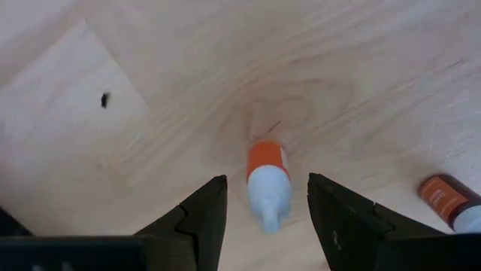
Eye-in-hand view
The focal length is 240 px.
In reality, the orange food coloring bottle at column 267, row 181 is 0.7 inches wide.
